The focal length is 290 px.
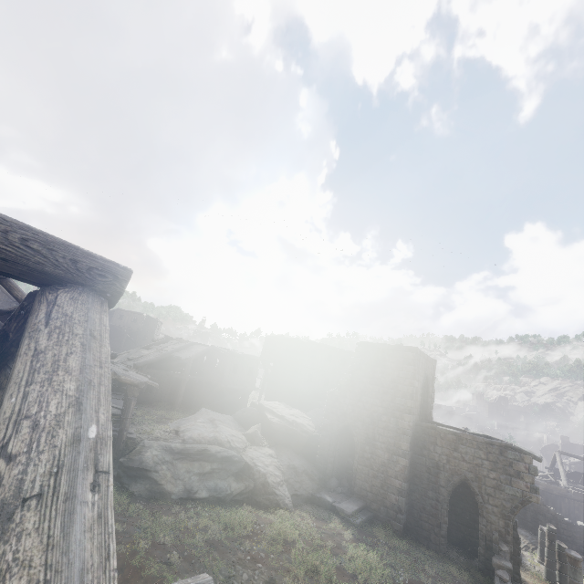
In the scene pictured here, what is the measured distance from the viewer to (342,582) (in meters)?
10.4

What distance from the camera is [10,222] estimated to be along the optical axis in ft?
7.11

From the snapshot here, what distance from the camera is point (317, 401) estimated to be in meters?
31.9

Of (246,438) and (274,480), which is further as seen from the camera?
(246,438)

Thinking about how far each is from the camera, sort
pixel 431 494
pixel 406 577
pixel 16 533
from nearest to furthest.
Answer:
pixel 16 533
pixel 406 577
pixel 431 494

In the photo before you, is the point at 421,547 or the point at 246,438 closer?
the point at 421,547

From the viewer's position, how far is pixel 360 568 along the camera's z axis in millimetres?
11383

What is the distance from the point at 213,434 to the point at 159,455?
3818 mm

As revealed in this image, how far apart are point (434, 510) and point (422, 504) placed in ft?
2.11

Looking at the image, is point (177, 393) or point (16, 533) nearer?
point (16, 533)

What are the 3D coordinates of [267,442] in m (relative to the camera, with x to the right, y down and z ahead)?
(-1.69, 10.50, 20.42)

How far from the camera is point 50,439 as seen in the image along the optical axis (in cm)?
127

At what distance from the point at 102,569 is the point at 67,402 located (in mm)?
763

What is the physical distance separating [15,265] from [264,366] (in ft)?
123

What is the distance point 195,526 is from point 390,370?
1372cm

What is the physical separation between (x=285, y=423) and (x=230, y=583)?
1219cm

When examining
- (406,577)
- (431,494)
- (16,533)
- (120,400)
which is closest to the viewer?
(16,533)

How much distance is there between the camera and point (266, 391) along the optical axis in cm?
3816

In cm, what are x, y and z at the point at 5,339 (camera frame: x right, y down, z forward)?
(-254, 42, 258)

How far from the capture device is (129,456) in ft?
43.5

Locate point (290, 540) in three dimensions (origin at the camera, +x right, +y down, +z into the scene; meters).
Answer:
(-0.06, 10.21, 11.99)

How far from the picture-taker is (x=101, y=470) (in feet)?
4.27

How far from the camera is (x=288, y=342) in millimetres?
35500
